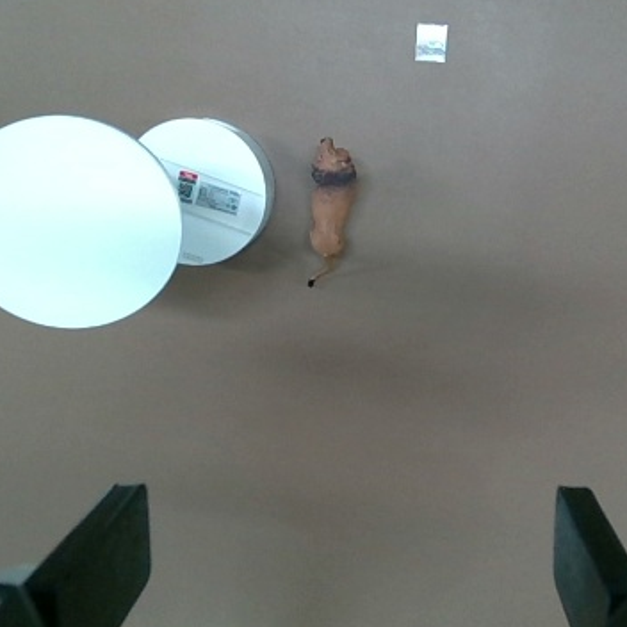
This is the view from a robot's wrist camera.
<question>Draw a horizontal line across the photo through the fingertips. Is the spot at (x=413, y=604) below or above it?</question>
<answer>The spot at (x=413, y=604) appears below the fingertips in the photo.</answer>
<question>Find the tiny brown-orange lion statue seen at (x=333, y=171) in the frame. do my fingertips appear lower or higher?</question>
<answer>In the frame, the fingertips appear lower than the tiny brown-orange lion statue seen at (x=333, y=171).</answer>
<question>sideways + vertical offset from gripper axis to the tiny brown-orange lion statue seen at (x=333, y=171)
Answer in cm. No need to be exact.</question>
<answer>4 centimeters to the left and 8 centimeters up, then it's aligned.</answer>
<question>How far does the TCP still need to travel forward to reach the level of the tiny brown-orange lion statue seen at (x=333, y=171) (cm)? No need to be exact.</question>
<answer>Something like 35 centimeters.</answer>
